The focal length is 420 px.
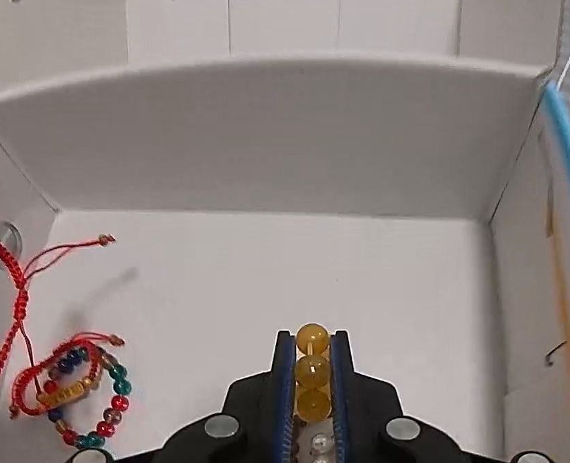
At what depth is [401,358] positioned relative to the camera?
0.22 m

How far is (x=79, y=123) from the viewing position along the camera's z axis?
9.02 inches

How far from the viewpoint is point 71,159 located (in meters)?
0.26

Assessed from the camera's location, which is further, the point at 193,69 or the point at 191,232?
the point at 191,232

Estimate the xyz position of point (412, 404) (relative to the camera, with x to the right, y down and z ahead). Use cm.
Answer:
(6.7, 9.3, 20.7)

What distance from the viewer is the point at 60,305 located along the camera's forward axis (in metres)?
0.27

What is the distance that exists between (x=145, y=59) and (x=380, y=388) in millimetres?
432

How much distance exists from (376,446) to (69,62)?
37.5 cm

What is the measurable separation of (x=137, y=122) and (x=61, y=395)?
0.564 feet

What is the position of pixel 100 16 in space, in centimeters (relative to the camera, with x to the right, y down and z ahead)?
(-18.8, -21.5, 35.8)

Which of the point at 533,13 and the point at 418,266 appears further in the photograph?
the point at 418,266

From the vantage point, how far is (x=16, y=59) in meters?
0.25

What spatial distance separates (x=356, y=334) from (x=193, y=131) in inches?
5.76

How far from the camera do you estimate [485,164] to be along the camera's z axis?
0.701 feet

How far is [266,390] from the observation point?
0.09 meters

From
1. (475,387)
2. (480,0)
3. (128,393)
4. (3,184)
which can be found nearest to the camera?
(475,387)

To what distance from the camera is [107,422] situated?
8.50 inches
